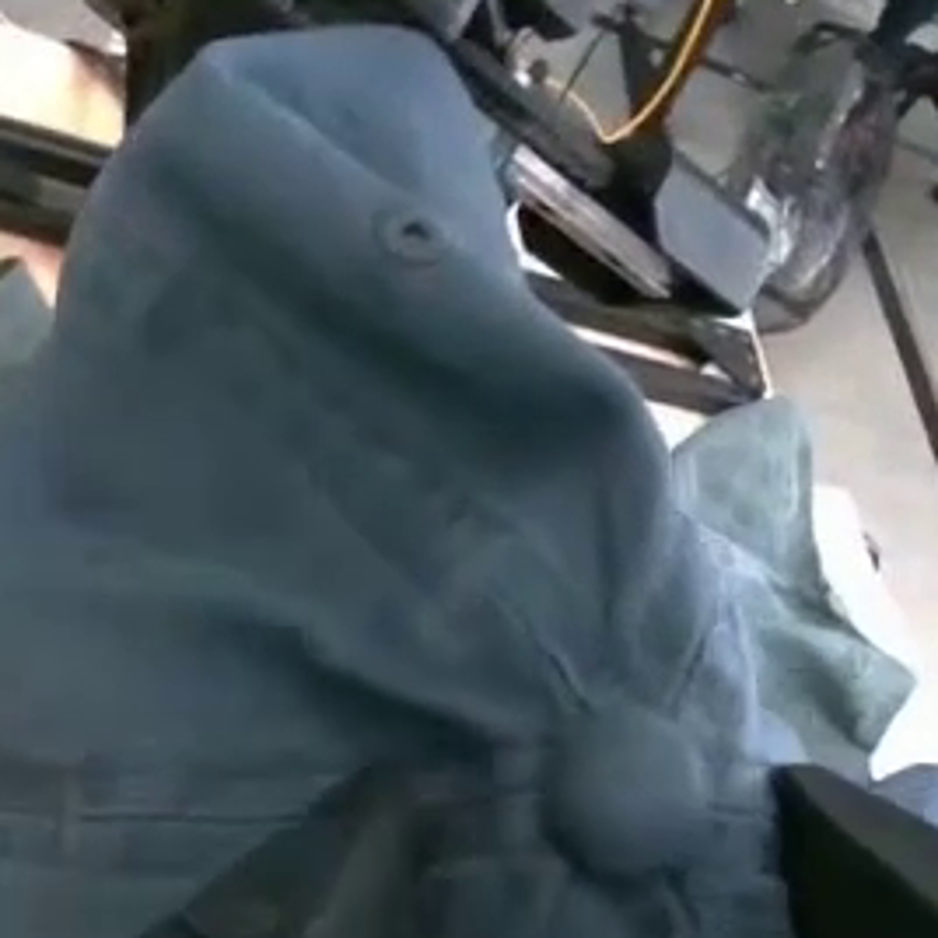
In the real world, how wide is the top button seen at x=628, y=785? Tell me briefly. About 1.4 cm.
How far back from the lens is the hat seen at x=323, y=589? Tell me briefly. It's about 11.1 cm away.
